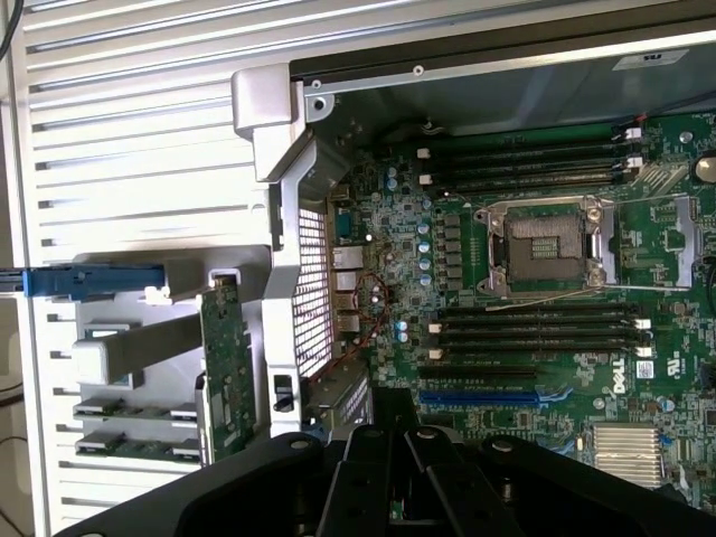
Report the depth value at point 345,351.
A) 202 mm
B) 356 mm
B
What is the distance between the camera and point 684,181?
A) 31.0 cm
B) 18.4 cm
A
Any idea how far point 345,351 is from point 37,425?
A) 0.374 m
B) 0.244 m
A
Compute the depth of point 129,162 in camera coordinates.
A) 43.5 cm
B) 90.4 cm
A
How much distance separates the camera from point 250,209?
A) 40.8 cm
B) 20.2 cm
A
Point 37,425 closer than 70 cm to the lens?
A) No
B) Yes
B
